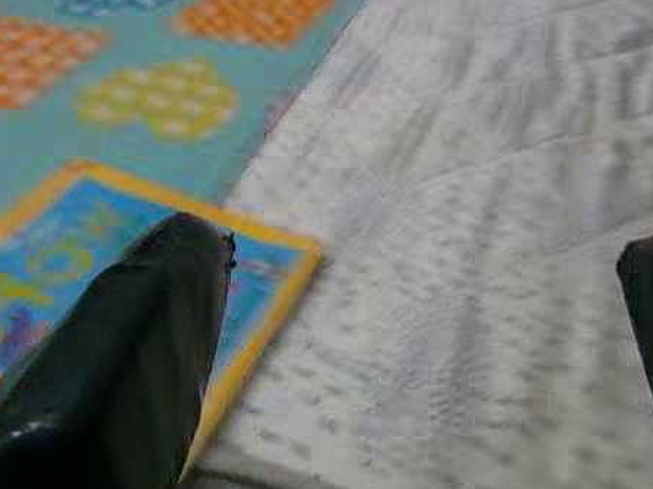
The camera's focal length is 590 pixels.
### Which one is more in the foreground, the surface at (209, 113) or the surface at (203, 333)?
The surface at (203, 333).

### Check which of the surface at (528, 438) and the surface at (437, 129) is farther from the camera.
The surface at (437, 129).

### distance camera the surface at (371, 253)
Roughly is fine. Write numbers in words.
Thirty-seven centimetres.

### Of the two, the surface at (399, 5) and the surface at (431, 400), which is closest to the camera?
The surface at (431, 400).

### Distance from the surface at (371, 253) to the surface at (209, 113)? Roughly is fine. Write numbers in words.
Nineteen centimetres.

